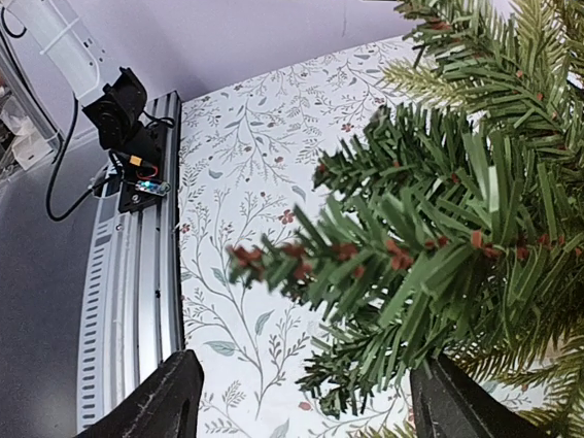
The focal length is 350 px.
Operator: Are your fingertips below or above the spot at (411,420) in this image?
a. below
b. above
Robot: b
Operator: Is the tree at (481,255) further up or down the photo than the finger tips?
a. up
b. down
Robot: a
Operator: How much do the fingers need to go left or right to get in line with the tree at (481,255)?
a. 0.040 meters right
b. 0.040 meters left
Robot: a
